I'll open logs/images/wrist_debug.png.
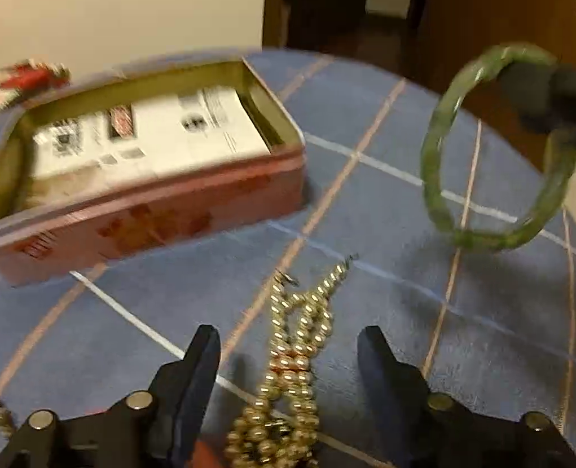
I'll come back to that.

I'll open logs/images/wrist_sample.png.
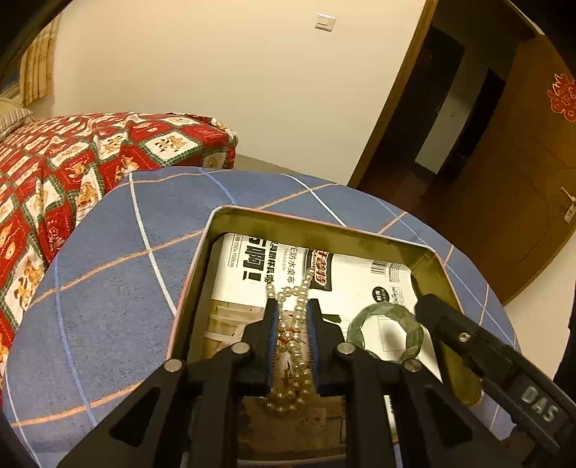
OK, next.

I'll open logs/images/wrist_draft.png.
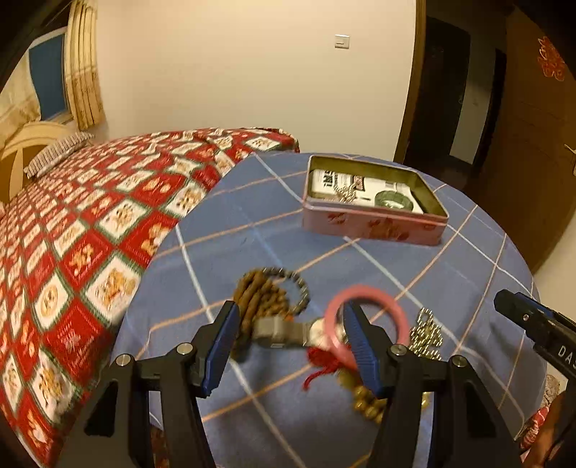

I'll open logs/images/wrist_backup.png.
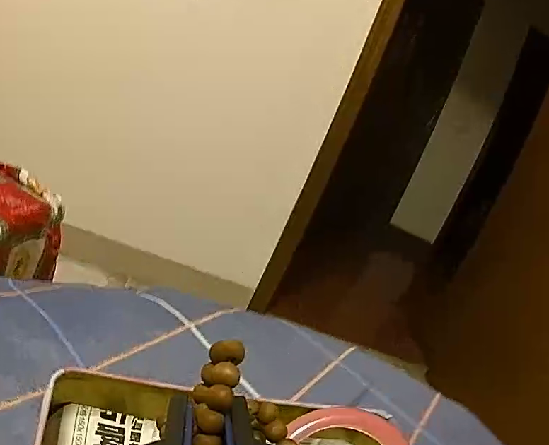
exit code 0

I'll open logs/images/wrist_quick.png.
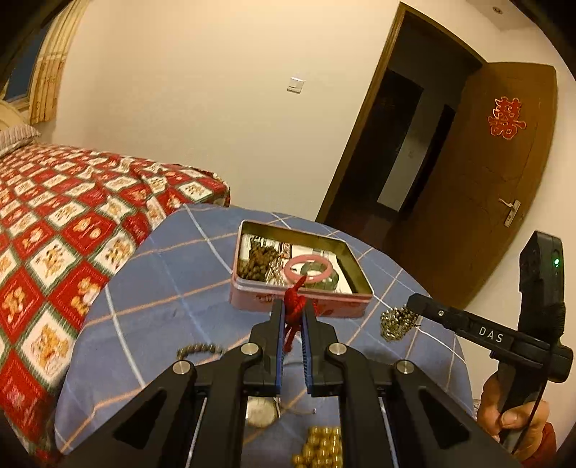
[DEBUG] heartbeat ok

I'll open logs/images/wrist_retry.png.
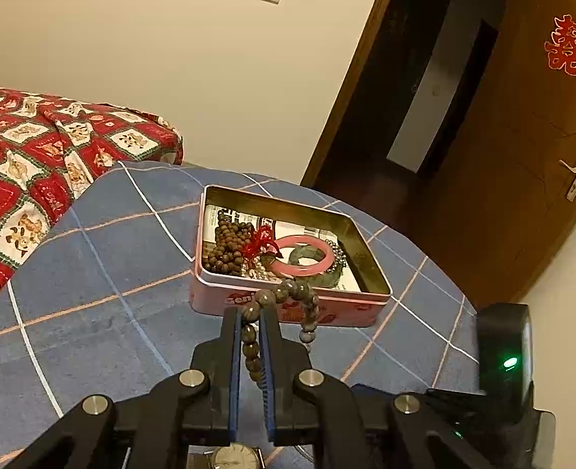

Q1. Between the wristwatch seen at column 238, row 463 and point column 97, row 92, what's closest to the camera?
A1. the wristwatch seen at column 238, row 463

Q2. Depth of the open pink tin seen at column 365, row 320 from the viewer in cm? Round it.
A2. ~31 centimetres

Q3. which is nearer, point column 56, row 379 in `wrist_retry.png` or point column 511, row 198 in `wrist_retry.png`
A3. point column 56, row 379 in `wrist_retry.png`

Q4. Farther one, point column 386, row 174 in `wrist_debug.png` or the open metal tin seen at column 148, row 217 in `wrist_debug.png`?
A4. point column 386, row 174 in `wrist_debug.png`

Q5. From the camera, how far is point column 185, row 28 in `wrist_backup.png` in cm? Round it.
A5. ~114 centimetres

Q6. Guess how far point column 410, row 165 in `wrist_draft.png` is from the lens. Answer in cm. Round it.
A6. ~206 centimetres

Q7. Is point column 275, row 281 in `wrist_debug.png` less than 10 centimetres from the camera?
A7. no

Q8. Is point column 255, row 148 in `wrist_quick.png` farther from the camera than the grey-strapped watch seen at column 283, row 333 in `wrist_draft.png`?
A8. yes

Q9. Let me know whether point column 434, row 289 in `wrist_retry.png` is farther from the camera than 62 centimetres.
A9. no

